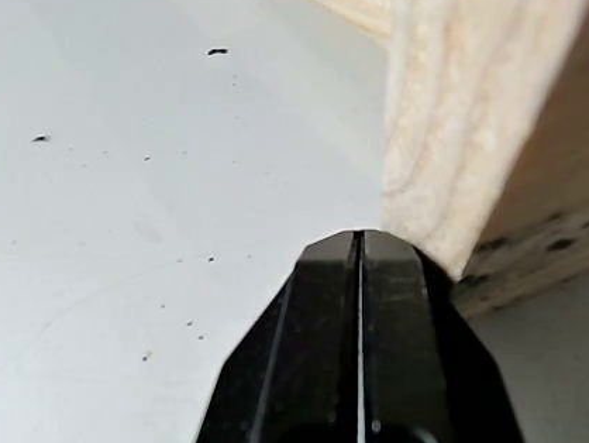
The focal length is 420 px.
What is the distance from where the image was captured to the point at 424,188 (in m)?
0.07

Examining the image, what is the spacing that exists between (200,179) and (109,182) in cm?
2.7

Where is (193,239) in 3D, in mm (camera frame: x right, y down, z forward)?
(-25, 4, 113)

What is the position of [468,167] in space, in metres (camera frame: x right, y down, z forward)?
(0.026, -0.008, 0.061)

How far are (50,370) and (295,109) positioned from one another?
0.307 ft

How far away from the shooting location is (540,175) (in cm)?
5.8

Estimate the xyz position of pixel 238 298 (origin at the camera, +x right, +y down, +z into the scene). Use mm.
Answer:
(-12, 18, 100)

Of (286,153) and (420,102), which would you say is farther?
(286,153)

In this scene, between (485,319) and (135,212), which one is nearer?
(485,319)

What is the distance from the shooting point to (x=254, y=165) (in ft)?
0.41

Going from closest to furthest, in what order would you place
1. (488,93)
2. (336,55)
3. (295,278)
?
(488,93) → (295,278) → (336,55)

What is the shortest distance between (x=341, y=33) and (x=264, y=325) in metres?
0.13

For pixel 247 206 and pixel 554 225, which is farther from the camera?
pixel 247 206

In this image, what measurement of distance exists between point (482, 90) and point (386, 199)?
0.04 m

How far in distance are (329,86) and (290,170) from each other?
41mm

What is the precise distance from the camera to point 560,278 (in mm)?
90

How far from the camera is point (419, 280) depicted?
0.07m

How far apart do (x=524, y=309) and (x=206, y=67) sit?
129 mm

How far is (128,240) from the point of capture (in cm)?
11.6

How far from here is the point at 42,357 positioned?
0.10m

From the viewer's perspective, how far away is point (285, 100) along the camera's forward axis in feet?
0.46

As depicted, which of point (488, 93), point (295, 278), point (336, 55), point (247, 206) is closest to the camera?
point (488, 93)

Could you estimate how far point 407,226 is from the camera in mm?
83
